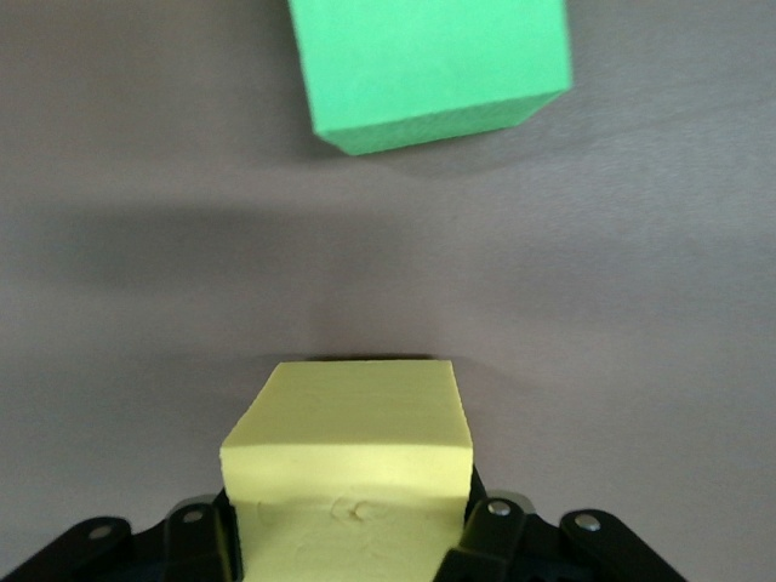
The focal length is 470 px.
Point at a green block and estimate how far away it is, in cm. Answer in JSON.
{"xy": [403, 72], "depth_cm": 10.4}
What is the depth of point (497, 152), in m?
0.17
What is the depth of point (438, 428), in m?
0.12
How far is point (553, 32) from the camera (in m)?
0.10
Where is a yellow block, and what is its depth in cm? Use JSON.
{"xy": [346, 463], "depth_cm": 10.9}
